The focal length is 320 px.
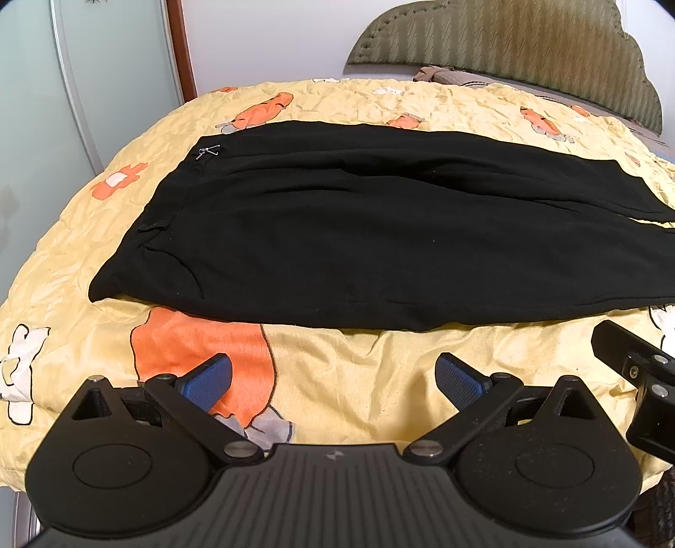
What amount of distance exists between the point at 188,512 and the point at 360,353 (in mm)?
140

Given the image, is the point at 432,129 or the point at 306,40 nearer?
the point at 432,129

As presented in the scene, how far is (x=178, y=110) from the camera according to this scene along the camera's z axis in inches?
23.74

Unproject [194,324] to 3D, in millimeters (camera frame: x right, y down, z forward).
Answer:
(-88, 26, 188)

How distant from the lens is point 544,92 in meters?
1.08

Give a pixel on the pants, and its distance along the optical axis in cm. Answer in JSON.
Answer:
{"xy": [359, 227], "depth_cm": 23.5}

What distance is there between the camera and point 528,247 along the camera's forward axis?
8.59 inches

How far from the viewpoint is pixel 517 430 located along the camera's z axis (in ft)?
0.20

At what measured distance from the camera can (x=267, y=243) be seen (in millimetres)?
228

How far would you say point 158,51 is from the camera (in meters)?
0.92

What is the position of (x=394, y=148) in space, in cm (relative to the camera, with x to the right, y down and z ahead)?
(6.6, -14.6, 31.7)

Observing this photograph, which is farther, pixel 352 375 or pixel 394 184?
pixel 394 184

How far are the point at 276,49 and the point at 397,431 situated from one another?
1.50 m

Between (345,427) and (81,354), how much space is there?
0.617 ft

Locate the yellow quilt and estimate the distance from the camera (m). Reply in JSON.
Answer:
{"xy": [371, 371], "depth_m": 0.166}

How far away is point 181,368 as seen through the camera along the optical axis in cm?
17.0

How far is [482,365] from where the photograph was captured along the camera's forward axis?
0.16m

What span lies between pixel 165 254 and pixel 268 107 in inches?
17.03

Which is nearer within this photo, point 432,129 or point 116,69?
point 432,129
